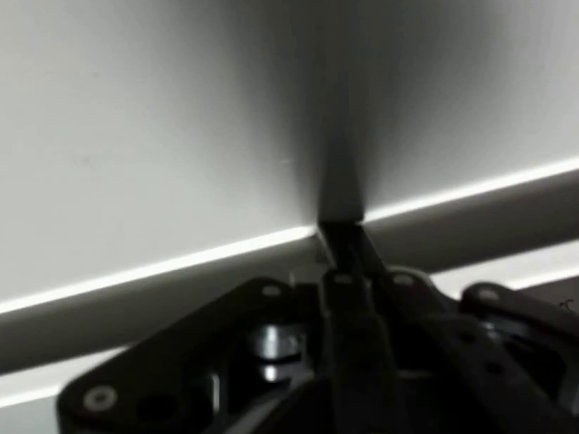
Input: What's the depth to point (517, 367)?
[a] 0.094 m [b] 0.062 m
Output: [a] 0.094 m
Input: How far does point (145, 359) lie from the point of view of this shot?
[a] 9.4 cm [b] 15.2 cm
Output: [a] 9.4 cm
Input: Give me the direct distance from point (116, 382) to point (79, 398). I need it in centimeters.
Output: 0.7 cm
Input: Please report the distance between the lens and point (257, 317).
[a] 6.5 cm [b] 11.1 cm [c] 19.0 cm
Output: [b] 11.1 cm
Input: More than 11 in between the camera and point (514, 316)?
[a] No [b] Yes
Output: [a] No
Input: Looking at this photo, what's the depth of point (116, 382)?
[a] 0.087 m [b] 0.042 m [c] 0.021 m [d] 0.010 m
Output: [a] 0.087 m
